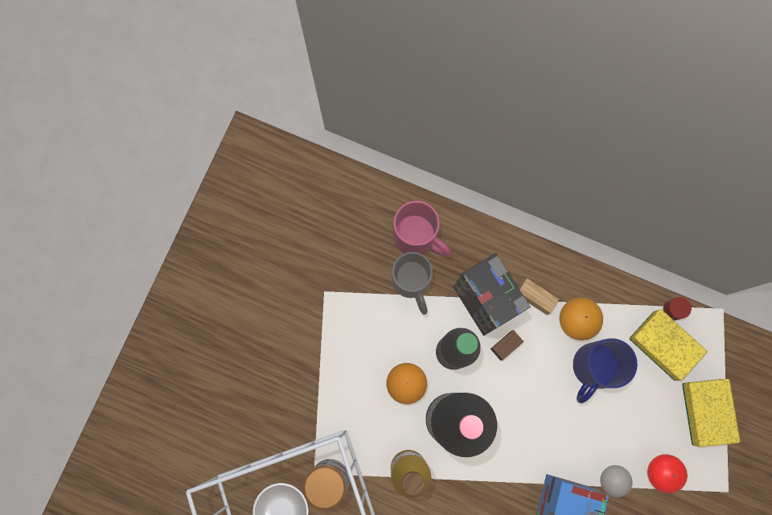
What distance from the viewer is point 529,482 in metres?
1.317

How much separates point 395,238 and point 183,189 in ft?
3.612

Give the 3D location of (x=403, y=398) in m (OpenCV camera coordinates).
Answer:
(0.028, 0.228, 1.288)

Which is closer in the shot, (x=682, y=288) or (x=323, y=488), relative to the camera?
(x=323, y=488)

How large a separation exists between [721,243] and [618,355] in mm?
670

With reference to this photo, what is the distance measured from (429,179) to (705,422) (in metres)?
1.153

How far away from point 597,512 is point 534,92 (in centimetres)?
75.0

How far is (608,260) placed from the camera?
2223 millimetres

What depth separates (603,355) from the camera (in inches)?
53.09

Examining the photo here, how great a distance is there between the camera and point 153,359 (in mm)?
1351

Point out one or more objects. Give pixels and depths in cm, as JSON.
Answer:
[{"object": "box", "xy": [490, 294], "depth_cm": 120.9}, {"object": "mug", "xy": [418, 229], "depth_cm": 138.5}]

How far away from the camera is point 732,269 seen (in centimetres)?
197.9

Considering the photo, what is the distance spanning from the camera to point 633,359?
125.8 centimetres

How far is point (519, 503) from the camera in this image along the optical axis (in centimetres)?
131.2

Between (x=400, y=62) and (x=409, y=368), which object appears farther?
(x=400, y=62)

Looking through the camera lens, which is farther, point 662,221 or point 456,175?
point 456,175

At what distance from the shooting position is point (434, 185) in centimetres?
225.9

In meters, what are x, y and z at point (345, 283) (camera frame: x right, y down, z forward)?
(-0.070, 0.045, 1.373)
